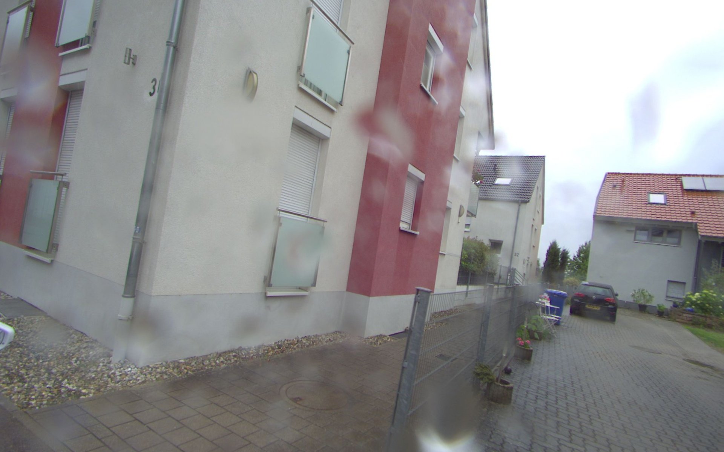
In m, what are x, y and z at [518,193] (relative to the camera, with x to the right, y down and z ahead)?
(10.21, -2.68, 24.49)

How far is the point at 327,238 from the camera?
6.19 metres

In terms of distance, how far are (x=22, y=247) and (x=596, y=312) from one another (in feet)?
60.3

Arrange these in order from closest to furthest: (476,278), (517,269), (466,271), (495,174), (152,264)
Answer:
1. (152,264)
2. (466,271)
3. (476,278)
4. (517,269)
5. (495,174)

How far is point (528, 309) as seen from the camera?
882 cm

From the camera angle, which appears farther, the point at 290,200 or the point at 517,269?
the point at 517,269

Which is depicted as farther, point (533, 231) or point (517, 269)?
point (533, 231)

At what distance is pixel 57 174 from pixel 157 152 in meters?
3.01

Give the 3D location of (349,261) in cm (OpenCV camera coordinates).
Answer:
(-25, 45, 683)

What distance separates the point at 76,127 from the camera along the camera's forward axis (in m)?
5.42

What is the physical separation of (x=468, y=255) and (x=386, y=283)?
314 inches

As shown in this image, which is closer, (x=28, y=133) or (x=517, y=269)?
(x=28, y=133)

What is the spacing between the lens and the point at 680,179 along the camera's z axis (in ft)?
88.9

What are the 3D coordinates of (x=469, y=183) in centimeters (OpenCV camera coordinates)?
(359, -173, 1265)

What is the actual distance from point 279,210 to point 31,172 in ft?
13.5

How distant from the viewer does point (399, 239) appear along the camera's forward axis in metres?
7.34

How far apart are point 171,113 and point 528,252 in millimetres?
26568

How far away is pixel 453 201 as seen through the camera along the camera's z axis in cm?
1140

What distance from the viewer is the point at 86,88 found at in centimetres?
500

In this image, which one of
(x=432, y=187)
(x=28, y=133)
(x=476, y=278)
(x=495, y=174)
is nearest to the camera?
(x=28, y=133)

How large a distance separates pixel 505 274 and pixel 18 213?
20.3 m

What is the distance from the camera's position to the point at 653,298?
77.1ft

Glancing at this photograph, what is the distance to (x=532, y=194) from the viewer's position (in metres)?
24.2
